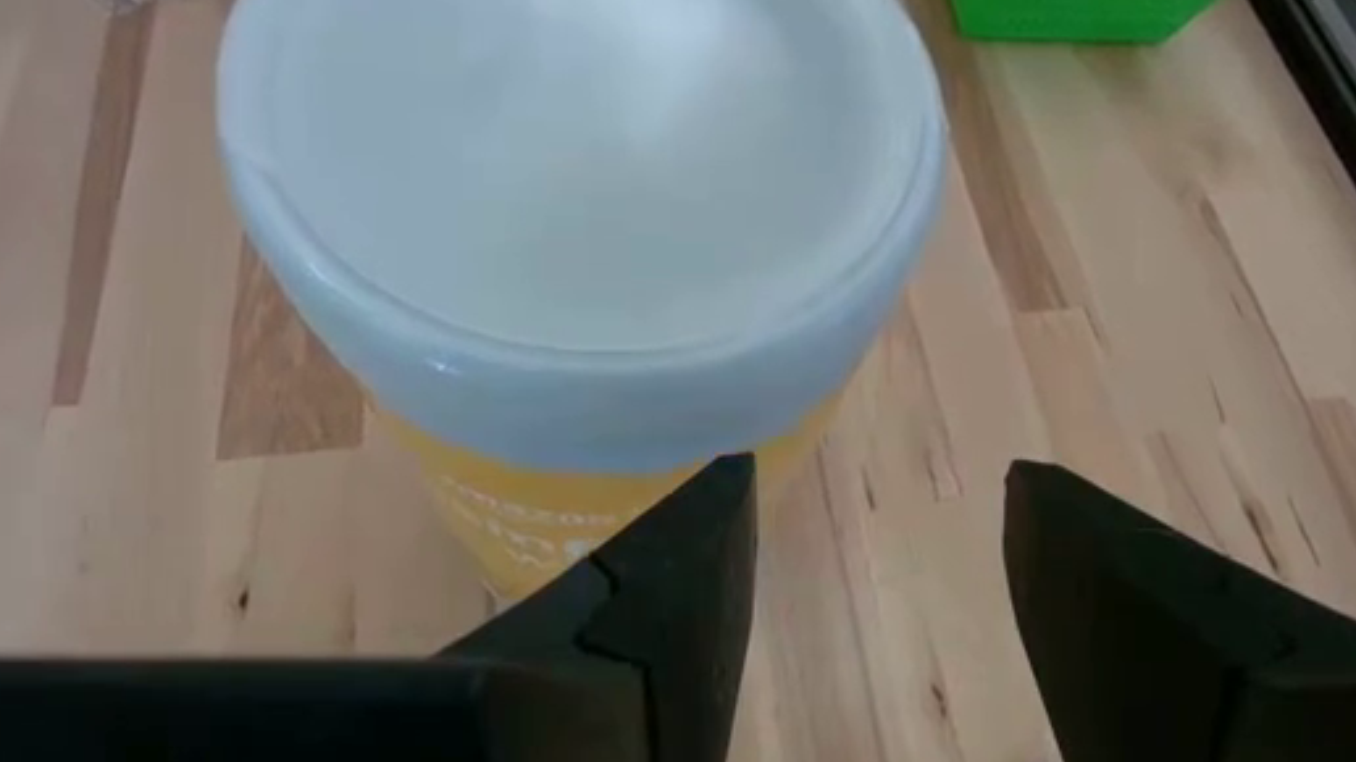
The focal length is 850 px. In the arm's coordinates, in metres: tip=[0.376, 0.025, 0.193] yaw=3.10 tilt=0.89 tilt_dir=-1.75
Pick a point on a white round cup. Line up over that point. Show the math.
White round cup: pixel (582, 177)
Going straight down, the gripper lands at: (726, 694)
Error right in the image ~ -0.043 m
Error up in the image ~ 0.040 m
Image right, in the arm's axes = (cos(yaw), sin(yaw)) = (cos(3.10), sin(3.10)) = (-0.999, 0.042)
Image up, in the arm's axes = (-sin(yaw), cos(yaw)) = (-0.042, -0.999)
Move = error right * image right + error up * image up = -0.043 * (-0.999, 0.042) + 0.040 * (-0.042, -0.999) = (0.041, -0.042) m
Goal = tip + move = (0.376, 0.025) + (0.041, -0.042) = (0.417, -0.017) m
Length of the move = sqrt(0.041**2 + (-0.042)**2) = 0.059 m
Already lined up (within 0.02 m)? 0.059 >= 0.02, so no
